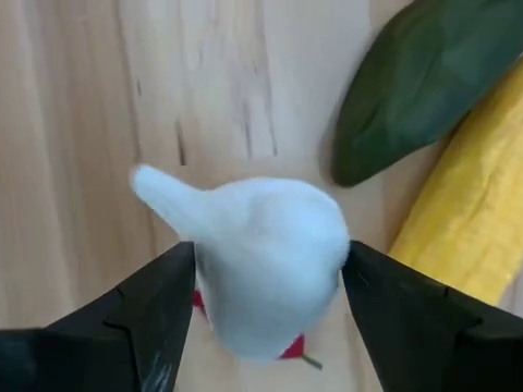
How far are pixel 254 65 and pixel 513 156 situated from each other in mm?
98

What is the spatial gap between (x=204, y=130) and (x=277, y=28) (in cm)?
5.0

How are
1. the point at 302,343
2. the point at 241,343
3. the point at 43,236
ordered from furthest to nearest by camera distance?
the point at 302,343
the point at 43,236
the point at 241,343

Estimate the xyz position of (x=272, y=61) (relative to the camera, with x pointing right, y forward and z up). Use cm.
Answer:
(0.4, 14.0, 5.3)

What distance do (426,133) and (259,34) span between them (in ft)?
0.238

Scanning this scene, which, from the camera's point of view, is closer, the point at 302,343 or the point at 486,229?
the point at 486,229

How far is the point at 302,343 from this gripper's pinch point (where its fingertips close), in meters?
0.062

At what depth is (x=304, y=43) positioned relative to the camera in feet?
0.467

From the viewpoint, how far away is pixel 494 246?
0.412ft

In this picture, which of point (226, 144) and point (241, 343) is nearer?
point (241, 343)

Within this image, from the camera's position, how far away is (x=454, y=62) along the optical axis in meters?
0.123

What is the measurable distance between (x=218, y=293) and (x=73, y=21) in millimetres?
112

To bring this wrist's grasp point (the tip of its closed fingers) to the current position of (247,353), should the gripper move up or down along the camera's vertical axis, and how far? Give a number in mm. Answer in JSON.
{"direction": "down", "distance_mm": 30}

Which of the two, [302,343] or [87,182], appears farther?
[302,343]

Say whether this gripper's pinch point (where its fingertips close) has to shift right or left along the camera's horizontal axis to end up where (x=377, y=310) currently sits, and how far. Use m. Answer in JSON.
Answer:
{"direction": "right", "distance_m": 0.025}

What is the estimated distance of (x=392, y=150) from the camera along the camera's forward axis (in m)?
0.129

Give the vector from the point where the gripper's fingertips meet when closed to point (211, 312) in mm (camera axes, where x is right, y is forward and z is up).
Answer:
(-19, 1, -18)

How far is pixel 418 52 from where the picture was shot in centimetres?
12.5

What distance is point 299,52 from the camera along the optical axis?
0.142m

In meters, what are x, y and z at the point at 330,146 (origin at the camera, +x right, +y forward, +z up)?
(0.028, 0.148, 0.020)

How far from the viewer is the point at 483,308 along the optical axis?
0.221ft

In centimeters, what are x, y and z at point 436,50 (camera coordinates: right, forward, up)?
(5.9, 12.3, 4.9)

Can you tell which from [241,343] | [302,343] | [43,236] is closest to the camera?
[241,343]

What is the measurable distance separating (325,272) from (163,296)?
0.048m

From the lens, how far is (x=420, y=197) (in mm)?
145

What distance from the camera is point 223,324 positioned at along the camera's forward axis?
10.7 centimetres
